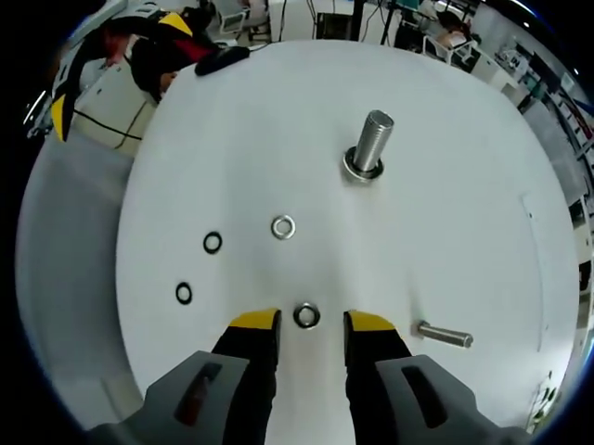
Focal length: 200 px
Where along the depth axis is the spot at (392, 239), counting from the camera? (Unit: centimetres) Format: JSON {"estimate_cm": 15.0}
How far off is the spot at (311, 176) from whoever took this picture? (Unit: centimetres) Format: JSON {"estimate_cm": 16.8}
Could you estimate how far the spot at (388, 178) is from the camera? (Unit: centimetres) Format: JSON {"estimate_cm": 16.8}
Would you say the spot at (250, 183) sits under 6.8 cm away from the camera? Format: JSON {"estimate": false}
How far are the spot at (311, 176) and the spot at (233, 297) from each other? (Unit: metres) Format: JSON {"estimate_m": 0.119}
